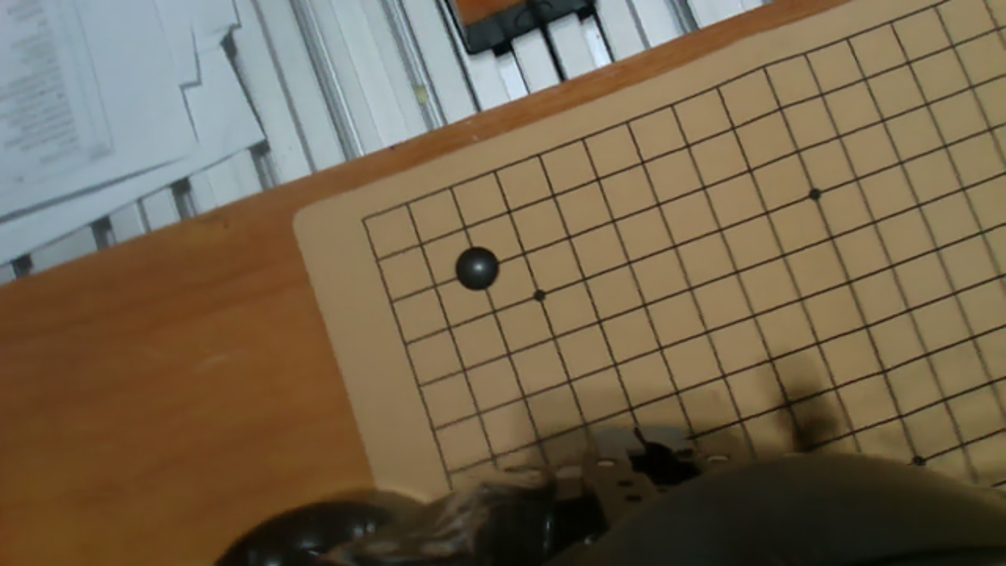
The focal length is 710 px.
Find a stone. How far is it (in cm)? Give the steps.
Location: (475, 269)
Endpoints: (455, 268), (499, 268)
Apparent size = 499 − 455 = 44 px
Physical size ≈ 2.2 cm
Depth = focal length × physical size / apparent size = 710 × 2.2 / 44 = 35.5 cm
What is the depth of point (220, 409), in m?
0.35
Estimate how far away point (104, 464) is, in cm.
35.4
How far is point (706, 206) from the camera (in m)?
0.35
